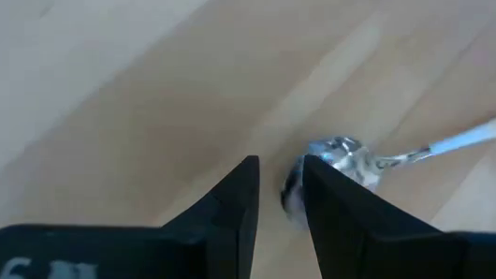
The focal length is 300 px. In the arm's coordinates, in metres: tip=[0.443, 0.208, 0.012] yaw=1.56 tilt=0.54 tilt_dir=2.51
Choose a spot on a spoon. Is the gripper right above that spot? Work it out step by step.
Spoon: at (341, 151)
Spot straight below the gripper: (275, 169)
Error right in the image: about 0.026 m
Error up in the image: about 0.006 m
Image right, in the arm's axes = (cos(yaw), sin(yaw)) = (cos(1.56), sin(1.56)) = (0.011, 1.000)
Image up, in the arm's axes = (-sin(yaw), cos(yaw)) = (-1.000, 0.011)
Move = error right * image right + error up * image up = 0.026 * (0.011, 1.000) + 0.006 * (-1.000, 0.011) = (-0.006, 0.026) m
New position = tip + move = (0.443, 0.208) + (-0.006, 0.026) = (0.437, 0.234) m
Length of the move = sqrt((-0.006)^2 + 0.026^2) = 0.027 m
Lined up (within 0.02 m)? 0.027 >= 0.02, so no
